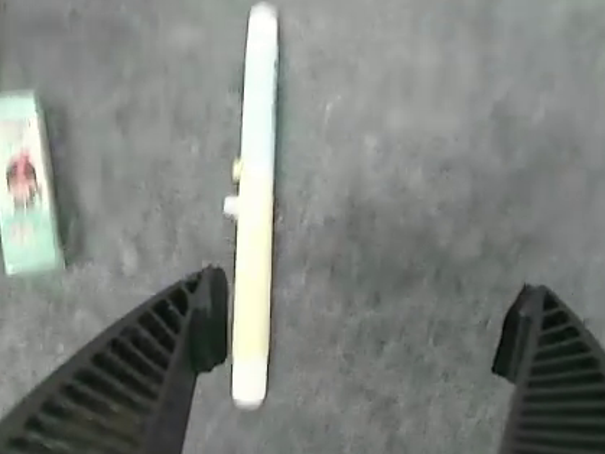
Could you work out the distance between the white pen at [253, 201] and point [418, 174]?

2.6 inches

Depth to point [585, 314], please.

9.8 inches

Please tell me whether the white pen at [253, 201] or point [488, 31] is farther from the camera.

Point [488, 31]

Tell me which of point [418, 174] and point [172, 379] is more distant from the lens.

Point [418, 174]

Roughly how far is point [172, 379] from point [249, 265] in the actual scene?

5.0 inches

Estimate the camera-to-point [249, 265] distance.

9.0 inches

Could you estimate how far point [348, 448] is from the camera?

8.9 inches

